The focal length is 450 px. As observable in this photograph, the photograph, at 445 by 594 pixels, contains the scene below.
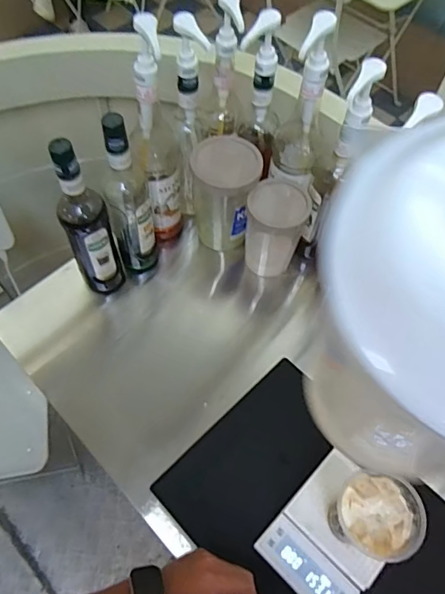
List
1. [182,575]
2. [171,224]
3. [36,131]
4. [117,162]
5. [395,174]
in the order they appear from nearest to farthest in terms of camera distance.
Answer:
1. [395,174]
2. [182,575]
3. [117,162]
4. [171,224]
5. [36,131]

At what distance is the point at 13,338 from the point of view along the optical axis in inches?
30.85

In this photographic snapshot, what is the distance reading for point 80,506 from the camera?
1365 mm

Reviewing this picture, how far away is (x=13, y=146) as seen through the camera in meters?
0.98

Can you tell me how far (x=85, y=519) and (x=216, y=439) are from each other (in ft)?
2.91

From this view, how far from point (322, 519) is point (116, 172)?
570 millimetres

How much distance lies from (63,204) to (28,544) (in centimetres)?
115.2

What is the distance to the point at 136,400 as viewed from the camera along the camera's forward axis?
1.04 meters

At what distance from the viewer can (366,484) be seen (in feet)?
1.77

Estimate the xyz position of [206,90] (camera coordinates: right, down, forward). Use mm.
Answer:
(-28, -358, 791)

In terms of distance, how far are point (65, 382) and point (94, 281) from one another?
0.21 m

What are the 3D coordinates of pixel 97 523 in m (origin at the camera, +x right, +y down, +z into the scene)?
(-0.379, 0.684, 1.353)

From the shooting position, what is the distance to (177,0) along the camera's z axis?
7.733 feet

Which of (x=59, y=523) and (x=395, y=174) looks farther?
(x=59, y=523)

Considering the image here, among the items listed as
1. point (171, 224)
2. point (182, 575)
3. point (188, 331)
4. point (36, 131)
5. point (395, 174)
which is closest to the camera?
point (395, 174)

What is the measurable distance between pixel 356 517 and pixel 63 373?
574 mm

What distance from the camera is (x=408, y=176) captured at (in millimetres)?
195

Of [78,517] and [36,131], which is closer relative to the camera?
[36,131]

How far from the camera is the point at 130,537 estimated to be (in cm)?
134.7

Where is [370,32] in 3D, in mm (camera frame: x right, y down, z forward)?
(593, -1061, 1865)

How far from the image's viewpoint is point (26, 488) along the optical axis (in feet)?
4.52

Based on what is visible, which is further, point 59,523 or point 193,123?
point 59,523

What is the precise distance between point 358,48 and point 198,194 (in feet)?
5.00
